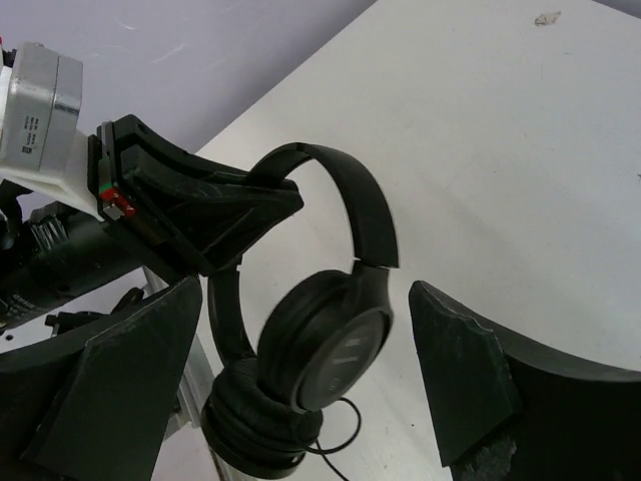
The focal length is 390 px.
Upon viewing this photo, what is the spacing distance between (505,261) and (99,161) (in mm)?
393

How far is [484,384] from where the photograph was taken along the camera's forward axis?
0.084 metres

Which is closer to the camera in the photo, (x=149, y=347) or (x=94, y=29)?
(x=149, y=347)

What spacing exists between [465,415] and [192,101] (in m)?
0.696

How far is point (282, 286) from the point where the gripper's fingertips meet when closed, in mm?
381

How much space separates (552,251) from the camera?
41.3cm

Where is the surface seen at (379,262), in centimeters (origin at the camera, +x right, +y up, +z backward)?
(2.6, -0.7, -17.8)

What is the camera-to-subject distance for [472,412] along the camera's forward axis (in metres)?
0.091

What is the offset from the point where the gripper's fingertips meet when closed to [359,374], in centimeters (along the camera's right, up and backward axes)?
(2.6, -5.0, -5.4)

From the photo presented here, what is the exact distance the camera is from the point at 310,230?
0.544 m

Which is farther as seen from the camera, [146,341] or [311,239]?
[311,239]

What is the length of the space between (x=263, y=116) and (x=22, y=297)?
51.9cm

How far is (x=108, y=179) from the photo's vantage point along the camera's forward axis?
0.196 metres

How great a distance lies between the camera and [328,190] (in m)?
0.559

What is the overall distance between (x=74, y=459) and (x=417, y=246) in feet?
1.424

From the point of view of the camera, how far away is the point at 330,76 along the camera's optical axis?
652mm

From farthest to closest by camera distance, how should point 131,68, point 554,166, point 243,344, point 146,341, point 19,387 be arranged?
1. point 131,68
2. point 554,166
3. point 243,344
4. point 146,341
5. point 19,387

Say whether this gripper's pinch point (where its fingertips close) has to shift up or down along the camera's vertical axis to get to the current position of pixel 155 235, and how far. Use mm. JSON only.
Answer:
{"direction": "up", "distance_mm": 23}

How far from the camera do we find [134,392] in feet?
0.321

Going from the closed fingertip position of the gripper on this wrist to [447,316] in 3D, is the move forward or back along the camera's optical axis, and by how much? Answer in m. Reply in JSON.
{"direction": "back", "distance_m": 0.041}

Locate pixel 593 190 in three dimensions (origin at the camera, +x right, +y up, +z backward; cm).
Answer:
(29.5, 6.0, -42.0)

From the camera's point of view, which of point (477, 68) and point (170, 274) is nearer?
point (170, 274)

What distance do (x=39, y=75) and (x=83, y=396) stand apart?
0.145 metres

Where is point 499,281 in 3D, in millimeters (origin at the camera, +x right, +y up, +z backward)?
(193, -37, -423)

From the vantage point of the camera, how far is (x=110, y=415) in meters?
0.087

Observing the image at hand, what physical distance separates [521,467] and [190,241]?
21.5cm

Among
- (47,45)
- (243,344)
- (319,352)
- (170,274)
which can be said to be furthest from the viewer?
(47,45)
